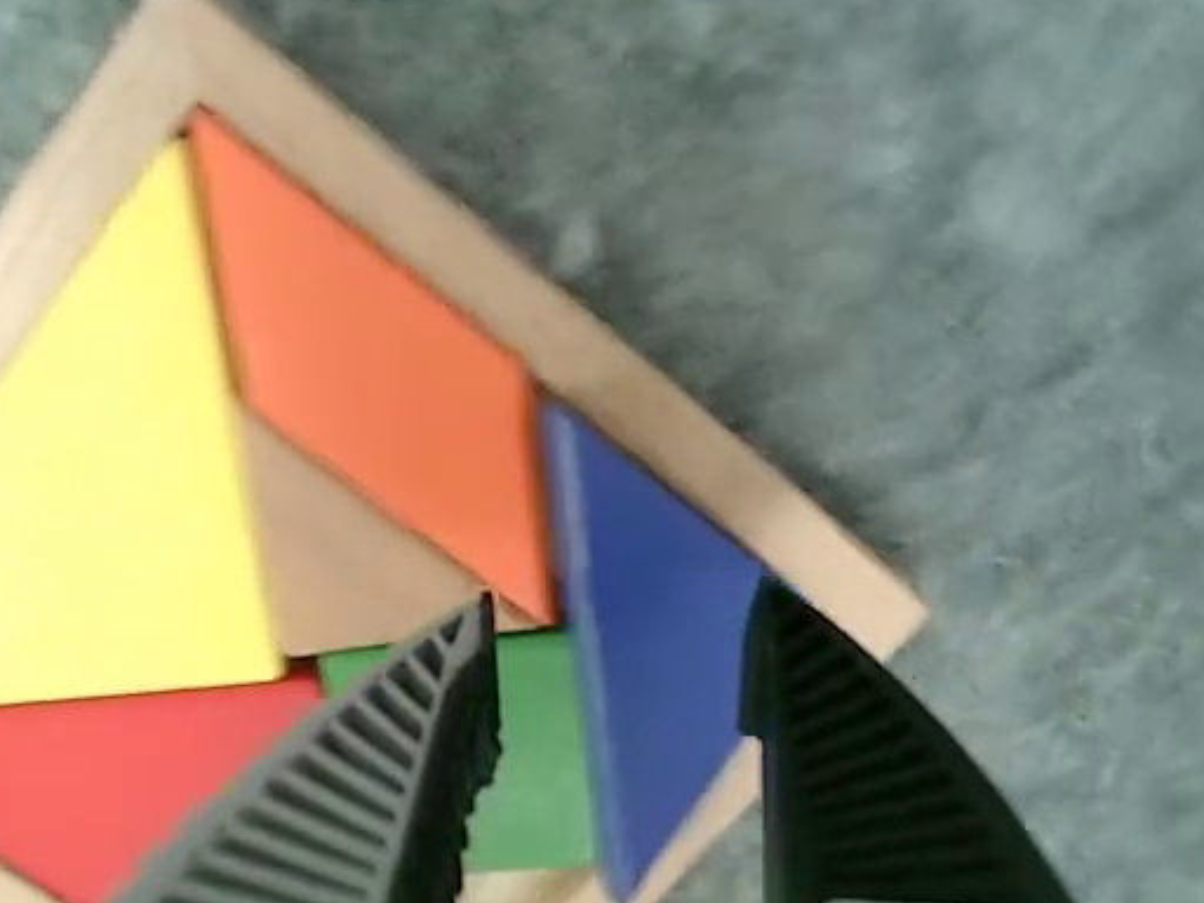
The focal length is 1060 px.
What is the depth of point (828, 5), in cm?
13.9
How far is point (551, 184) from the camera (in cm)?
14.3
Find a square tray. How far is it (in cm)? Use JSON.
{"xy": [36, 245], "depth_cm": 13.2}
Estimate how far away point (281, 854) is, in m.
0.087
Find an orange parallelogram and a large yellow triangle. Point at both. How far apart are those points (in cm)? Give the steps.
Orange parallelogram: pixel (365, 360), depth: about 13.3 cm
Large yellow triangle: pixel (97, 495), depth: about 14.1 cm
Difference across the image: about 4.1 cm
Depth difference = 14.1 - 13.3 = 0.8 cm
Total distance = sqrt(difference across the image^2 + depth difference^2) = sqrt(4.1^2 + 0.8^2) = 4.2 cm
